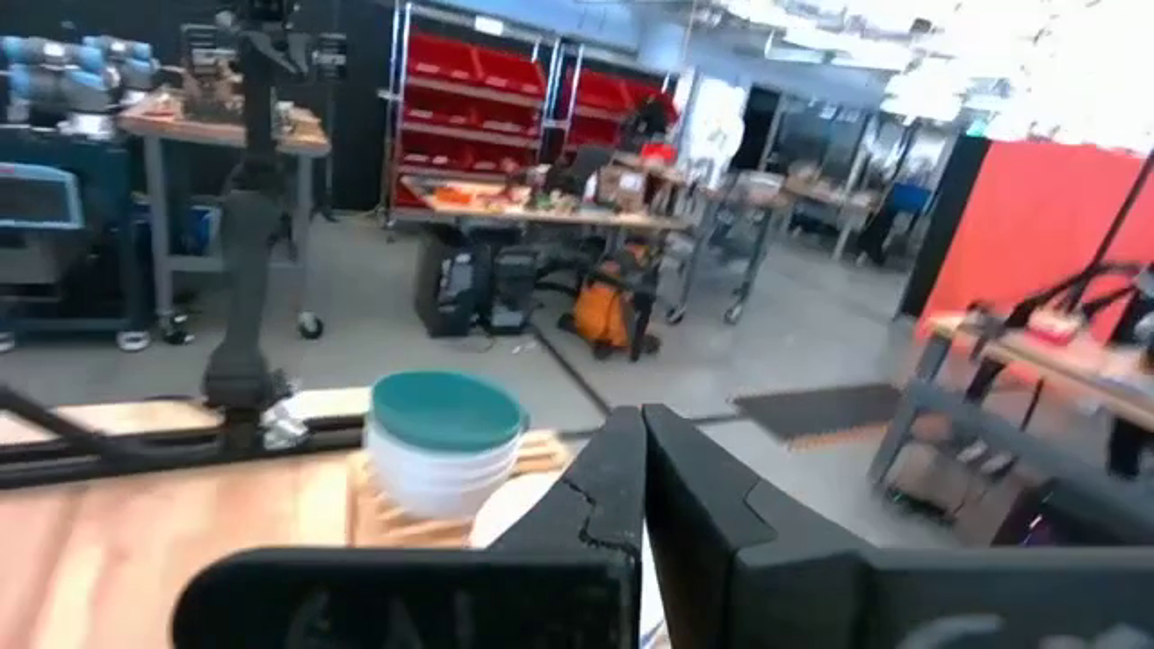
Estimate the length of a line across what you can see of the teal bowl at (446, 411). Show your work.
Real size ≈ 14.8 cm
Edges: (372, 407), (527, 416)
Apparent size = √((527 − 372)² + (416 − 407)²) = 155 px
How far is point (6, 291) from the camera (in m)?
2.338
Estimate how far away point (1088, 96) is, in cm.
428.1
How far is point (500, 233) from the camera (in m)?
3.514
